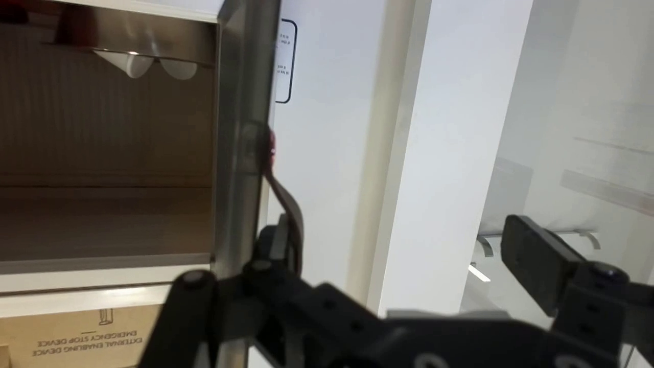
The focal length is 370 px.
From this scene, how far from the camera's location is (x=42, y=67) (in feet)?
1.59

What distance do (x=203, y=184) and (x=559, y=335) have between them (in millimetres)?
564

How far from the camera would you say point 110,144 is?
1.757 ft

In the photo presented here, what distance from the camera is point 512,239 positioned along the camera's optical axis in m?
0.15

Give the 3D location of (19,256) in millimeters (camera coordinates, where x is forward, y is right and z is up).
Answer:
(309, -255, -59)

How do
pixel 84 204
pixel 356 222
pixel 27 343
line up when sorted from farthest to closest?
pixel 356 222 > pixel 84 204 > pixel 27 343

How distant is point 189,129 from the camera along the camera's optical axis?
560 millimetres

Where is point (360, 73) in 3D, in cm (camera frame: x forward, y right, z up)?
(61.7, 5.4, 18.4)

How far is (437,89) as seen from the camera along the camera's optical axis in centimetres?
52.7

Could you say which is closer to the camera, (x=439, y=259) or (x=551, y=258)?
(x=551, y=258)

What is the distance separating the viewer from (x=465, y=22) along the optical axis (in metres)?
0.51

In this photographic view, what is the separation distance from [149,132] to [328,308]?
0.54m

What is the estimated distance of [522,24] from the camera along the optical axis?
53.7 centimetres

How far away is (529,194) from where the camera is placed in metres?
0.83

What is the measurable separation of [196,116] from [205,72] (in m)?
0.07

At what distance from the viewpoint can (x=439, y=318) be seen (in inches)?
3.84

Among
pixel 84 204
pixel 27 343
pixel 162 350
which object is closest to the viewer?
pixel 162 350

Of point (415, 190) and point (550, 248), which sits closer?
point (550, 248)

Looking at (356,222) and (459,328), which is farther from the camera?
(356,222)

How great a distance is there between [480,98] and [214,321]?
1.773 feet

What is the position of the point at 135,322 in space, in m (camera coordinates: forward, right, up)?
(0.373, -0.192, -0.137)

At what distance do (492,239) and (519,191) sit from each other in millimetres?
122

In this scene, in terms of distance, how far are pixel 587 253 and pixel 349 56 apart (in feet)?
2.63
